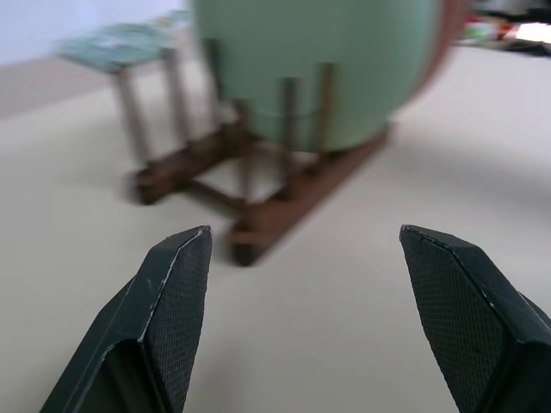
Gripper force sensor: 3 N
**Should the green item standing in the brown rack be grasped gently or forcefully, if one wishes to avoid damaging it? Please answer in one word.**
Gently

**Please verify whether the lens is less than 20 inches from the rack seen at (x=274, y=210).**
Yes.

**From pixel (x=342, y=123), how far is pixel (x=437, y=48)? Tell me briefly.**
Estimated: 3.0 inches.

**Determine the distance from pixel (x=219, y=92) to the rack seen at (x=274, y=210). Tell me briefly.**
~4.7 inches

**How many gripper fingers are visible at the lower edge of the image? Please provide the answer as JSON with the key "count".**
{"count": 2}

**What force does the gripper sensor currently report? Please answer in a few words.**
3 N

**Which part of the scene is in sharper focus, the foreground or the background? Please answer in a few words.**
The foreground is sharper.

